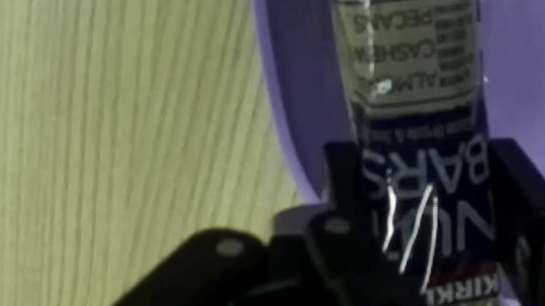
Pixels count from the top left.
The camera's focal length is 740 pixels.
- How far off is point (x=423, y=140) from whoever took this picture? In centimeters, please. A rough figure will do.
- 15 centimeters
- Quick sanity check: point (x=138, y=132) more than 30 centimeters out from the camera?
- No
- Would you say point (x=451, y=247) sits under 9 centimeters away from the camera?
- No
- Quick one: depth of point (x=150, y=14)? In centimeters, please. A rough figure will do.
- 21 centimeters
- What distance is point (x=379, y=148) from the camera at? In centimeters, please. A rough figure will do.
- 15 centimeters
